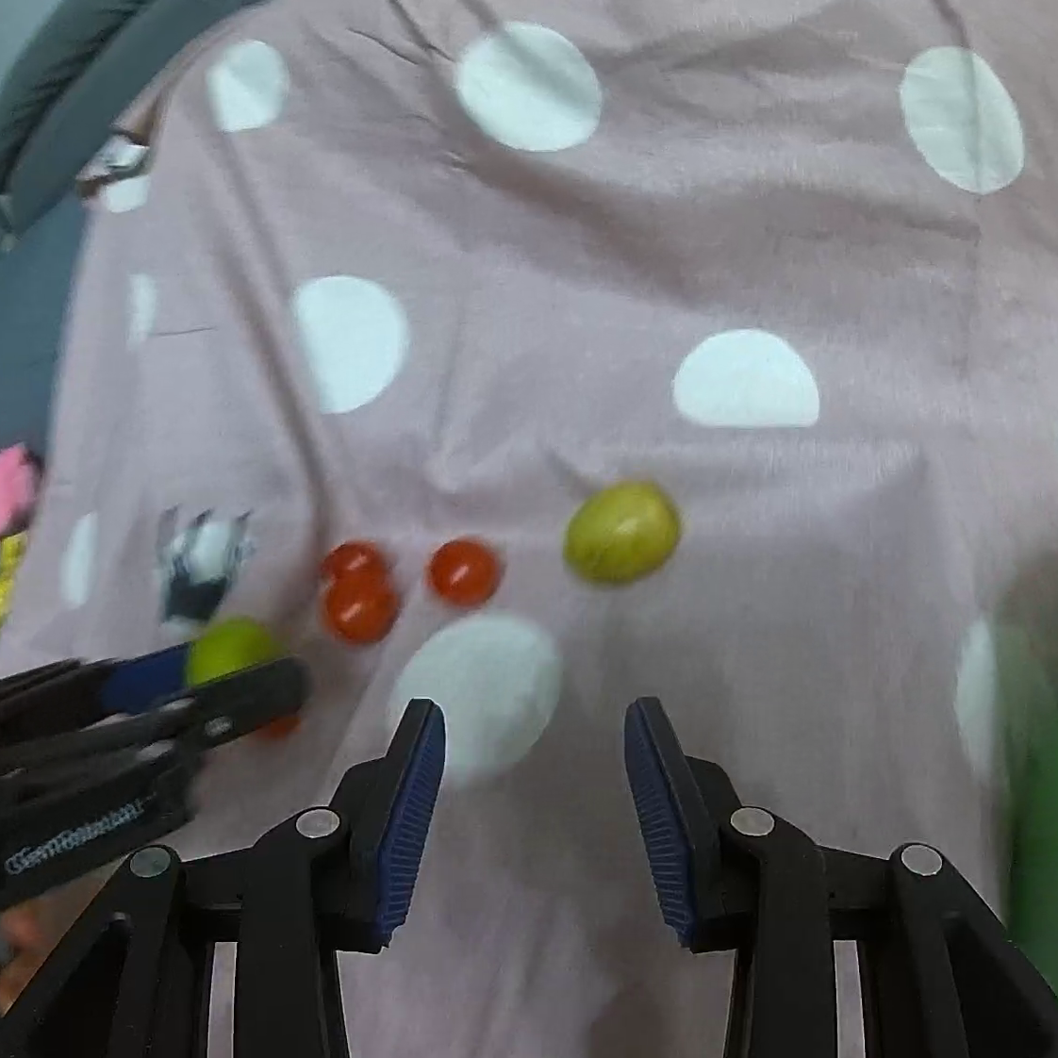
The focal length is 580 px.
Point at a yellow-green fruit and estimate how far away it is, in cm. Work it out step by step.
Location: (623, 532)
Endpoints: (566, 561), (675, 507)
Apparent size = sqrt((675 - 566)**2 + (561 - 507)**2) = 122 px
Actual size ~ 4.6 cm
Distance = focal length * actual size / apparent size = 580 * 4.6 / 122 = 21.9 cm
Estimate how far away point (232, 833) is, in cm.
19.4
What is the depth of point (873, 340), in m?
0.231
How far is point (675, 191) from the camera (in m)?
0.213
